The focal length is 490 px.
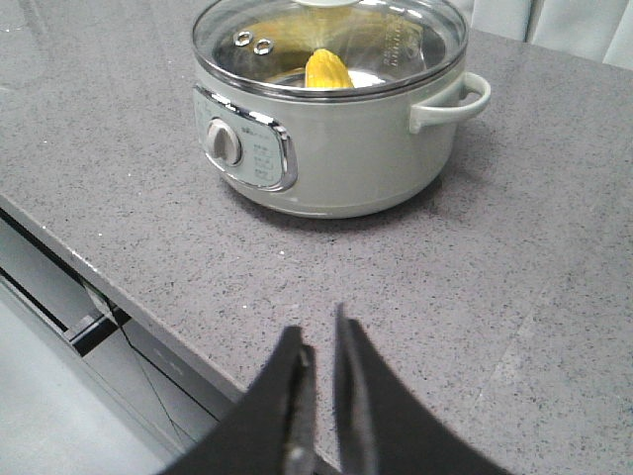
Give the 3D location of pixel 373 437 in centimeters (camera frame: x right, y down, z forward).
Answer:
(0.8, 3.0, 6.9)

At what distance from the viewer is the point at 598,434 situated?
31.0cm

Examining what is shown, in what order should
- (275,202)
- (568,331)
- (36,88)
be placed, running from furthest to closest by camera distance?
1. (36,88)
2. (275,202)
3. (568,331)

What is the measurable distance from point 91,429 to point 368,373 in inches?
51.59

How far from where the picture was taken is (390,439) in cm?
6.8

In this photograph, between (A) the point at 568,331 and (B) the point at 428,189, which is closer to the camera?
(A) the point at 568,331

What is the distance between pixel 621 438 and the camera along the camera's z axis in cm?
30.8

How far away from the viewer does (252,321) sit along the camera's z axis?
14.82 inches

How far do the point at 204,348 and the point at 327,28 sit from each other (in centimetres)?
35.7

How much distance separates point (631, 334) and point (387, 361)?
0.598 feet

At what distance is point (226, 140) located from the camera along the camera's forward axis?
39.1cm

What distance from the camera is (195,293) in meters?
0.40

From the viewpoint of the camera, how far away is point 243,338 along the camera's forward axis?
0.37 m

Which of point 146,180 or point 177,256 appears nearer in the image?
point 177,256

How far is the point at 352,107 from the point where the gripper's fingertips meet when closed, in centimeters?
26.3

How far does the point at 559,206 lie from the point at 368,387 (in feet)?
1.45

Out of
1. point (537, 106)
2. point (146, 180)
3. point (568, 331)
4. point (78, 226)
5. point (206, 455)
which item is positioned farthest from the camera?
point (537, 106)

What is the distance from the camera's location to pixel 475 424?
0.32 metres

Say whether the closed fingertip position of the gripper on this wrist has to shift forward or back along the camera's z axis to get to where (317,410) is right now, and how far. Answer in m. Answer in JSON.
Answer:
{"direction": "back", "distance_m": 0.022}

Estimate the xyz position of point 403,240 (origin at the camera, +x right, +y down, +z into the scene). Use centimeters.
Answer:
(8.0, 1.3, 43.3)

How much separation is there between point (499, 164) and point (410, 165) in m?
0.15

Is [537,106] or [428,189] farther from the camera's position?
[537,106]

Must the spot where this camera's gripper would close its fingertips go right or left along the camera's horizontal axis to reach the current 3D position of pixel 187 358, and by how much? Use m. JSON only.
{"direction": "left", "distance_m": 0.100}

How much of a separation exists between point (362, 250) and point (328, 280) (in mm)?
44

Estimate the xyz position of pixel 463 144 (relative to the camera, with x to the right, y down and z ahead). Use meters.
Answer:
(0.164, -0.089, 0.534)

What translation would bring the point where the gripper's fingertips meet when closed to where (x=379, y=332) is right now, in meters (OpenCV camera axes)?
(0.047, 0.048, 0.250)

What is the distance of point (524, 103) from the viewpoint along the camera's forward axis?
0.59 metres
